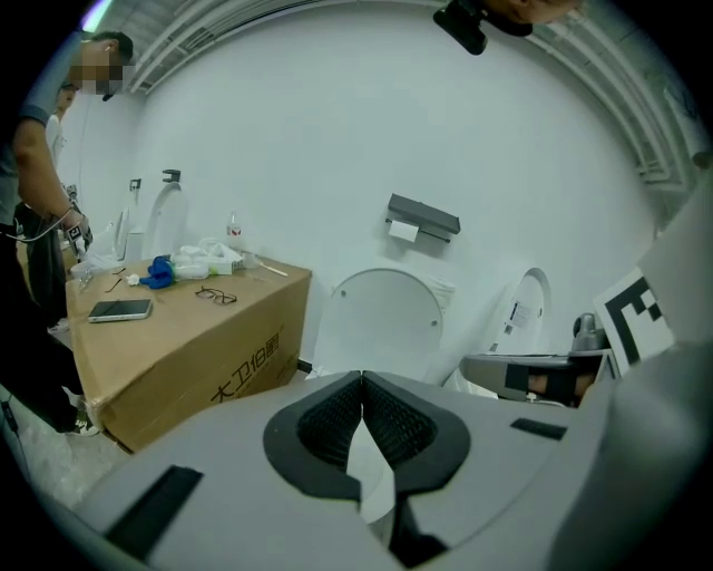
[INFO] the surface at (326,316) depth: 48.9 centimeters
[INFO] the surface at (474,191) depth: 56.2 centimeters
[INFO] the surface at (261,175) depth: 67.2 centimeters
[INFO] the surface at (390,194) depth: 62.4 centimeters
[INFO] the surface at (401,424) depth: 6.6 centimeters
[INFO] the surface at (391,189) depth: 61.7 centimeters
